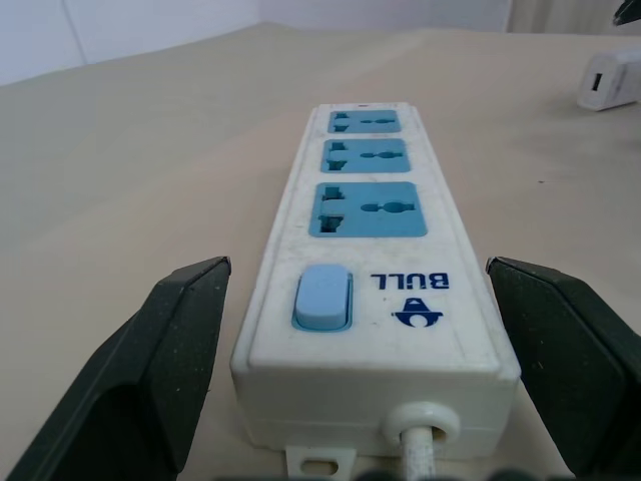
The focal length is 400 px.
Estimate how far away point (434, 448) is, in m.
0.080
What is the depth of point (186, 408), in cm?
7.2
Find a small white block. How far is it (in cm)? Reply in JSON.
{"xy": [609, 79], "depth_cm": 26.1}
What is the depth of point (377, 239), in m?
0.105
